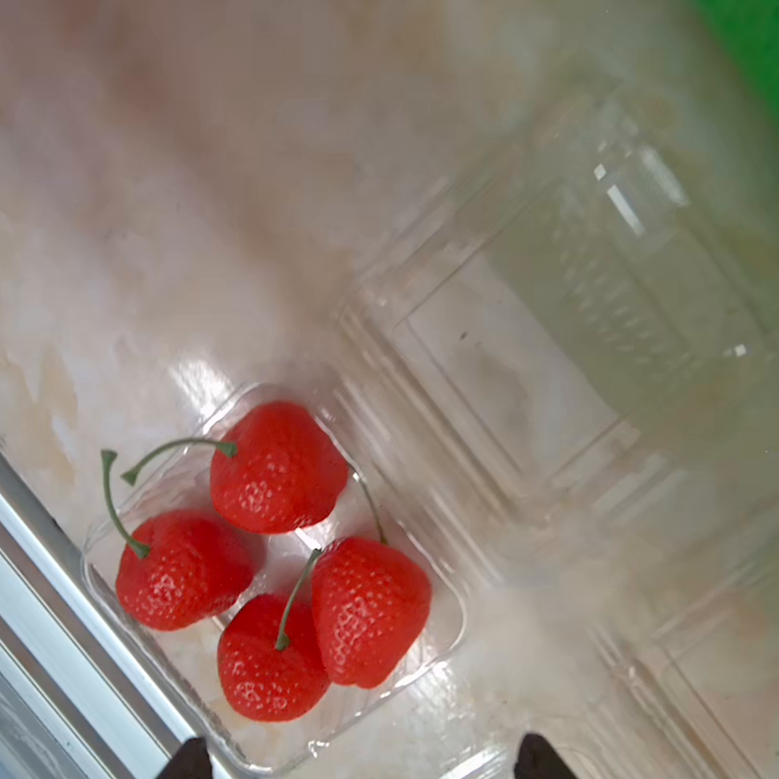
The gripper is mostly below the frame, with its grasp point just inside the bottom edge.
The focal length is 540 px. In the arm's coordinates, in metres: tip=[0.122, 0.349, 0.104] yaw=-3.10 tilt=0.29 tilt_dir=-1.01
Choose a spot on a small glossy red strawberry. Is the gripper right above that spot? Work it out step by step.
Small glossy red strawberry: pixel (373, 590)
Where the gripper would land: (388, 605)
Offset right in the picture ~ -0.005 m
Offset up in the picture ~ 0.004 m
Picture right, in the arm's axes = (cos(yaw), sin(yaw)) = (cos(-3.10), sin(-3.10)) = (-0.999, -0.042)
Picture up, in the arm's axes = (-sin(yaw), cos(yaw)) = (0.042, -0.999)
Move = offset right * picture right + offset up * picture up = -0.005 * (-0.999, -0.042) + 0.004 * (0.042, -0.999) = (0.005, -0.004) m
Target = tip + move = (0.122, 0.349) + (0.005, -0.004) = (0.127, 0.345) m
Distance to move = sqrt(0.005**2 + (-0.004)**2) = 0.006 m
Lined up (within 0.02 m)? 0.006 < 0.02, so yes
